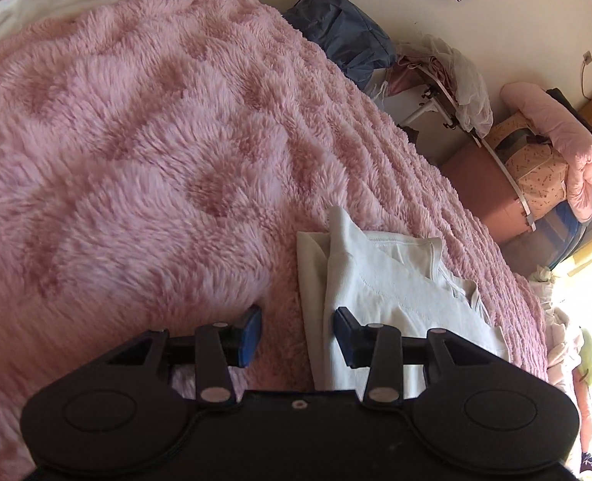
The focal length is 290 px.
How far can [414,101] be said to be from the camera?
132.0cm

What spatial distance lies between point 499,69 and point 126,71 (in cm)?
185.6

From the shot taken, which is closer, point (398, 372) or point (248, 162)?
point (398, 372)

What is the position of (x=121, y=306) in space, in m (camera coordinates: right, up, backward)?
(-0.069, -0.026, -0.096)

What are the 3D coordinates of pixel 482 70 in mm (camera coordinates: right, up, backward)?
(1060, 980, -1159)

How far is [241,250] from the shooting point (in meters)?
0.15

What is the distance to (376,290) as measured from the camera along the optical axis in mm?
205

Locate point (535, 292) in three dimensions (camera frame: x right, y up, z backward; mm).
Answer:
(1304, -282, -1134)

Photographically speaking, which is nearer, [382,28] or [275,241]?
[275,241]

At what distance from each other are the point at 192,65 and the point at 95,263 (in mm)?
176

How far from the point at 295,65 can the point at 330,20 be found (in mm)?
890

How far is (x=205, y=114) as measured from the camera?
17.8 centimetres

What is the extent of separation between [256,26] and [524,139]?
4.877ft

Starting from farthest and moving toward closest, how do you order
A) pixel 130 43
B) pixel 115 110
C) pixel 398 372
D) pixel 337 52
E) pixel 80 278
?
pixel 337 52 → pixel 130 43 → pixel 115 110 → pixel 80 278 → pixel 398 372

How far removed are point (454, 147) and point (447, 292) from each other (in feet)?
5.26

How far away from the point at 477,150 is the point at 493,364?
1723 millimetres

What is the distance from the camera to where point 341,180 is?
0.26 metres

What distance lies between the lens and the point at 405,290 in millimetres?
239

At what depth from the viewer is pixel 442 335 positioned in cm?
8.4

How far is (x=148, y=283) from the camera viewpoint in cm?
10.9

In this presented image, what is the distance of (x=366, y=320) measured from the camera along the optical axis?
0.18 metres

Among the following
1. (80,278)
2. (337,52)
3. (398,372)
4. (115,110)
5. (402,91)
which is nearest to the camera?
(398,372)

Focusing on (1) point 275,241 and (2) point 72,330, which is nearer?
(2) point 72,330
